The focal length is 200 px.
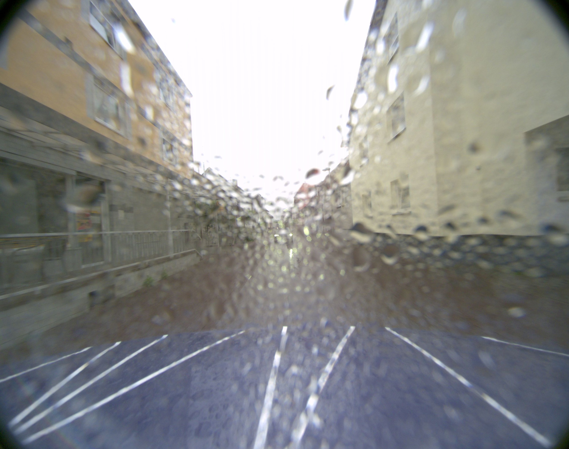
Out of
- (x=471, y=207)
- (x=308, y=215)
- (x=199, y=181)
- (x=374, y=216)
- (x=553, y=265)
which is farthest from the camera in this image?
(x=308, y=215)

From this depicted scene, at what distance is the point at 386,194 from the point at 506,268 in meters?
4.15

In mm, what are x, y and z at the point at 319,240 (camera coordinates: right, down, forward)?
(3279, 1332, 19176)

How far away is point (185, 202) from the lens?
35.3ft

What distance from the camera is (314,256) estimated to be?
1041 cm

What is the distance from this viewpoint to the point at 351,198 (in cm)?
1409

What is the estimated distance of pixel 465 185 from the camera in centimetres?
530

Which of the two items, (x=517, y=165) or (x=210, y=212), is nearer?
(x=517, y=165)

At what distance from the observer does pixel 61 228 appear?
16.1ft

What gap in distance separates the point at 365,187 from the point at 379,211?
1943 millimetres

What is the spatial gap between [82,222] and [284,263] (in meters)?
6.68

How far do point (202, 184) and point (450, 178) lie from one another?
53.0 feet

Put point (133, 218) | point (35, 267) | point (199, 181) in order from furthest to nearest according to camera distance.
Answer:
point (199, 181) → point (133, 218) → point (35, 267)

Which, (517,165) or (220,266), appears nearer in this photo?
(517,165)

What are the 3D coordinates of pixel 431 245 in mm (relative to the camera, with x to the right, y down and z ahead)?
(4292, 557, 5871)

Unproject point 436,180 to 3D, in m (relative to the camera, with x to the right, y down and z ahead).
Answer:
(4.03, -1.23, 5.35)

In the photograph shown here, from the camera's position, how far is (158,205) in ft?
28.1

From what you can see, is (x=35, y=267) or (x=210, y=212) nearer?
(x=35, y=267)

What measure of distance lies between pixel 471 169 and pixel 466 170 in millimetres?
151

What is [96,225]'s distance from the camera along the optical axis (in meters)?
5.82

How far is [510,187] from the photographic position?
4.59m

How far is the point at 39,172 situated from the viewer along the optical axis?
14.1 ft

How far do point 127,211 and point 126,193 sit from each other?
597 mm
